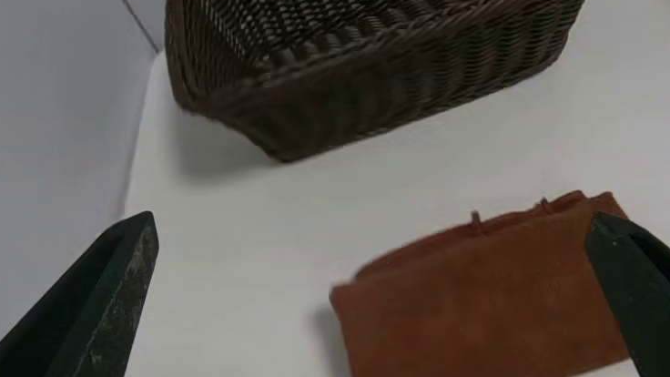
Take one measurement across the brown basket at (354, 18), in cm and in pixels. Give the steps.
Physical size: about 27.4 cm
Opposite edges: (166, 36), (566, 36)
Size in the image = 566 - 166 = 400 px
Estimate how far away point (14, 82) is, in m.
0.415
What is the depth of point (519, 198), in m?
0.377
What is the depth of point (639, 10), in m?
0.426
